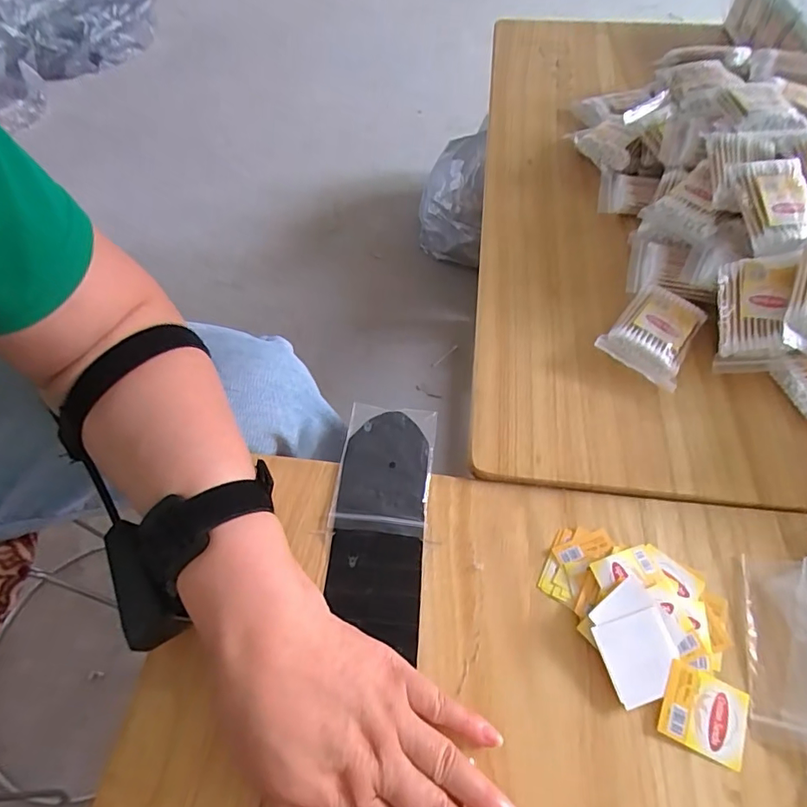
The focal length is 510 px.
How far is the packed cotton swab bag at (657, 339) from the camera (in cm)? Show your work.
Edges: (596, 338), (675, 388)
Actual span: about 7.4 cm
Span in pixels = sqrt((675 - 596)^2 + (388 - 338)^2) = 93 px
Distance from the camera = focal length * actual span / span in pixels = 510 * 7.4 / 93 = 40.6 cm
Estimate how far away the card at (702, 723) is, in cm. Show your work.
Edges: (674, 660), (739, 771)
Actual span: about 7.0 cm
Span in pixels = sqrt((739 - 674)^2 + (771 - 660)^2) = 129 px
Distance from the camera = focal length * actual span / span in pixels = 510 * 7.0 / 129 = 27.7 cm
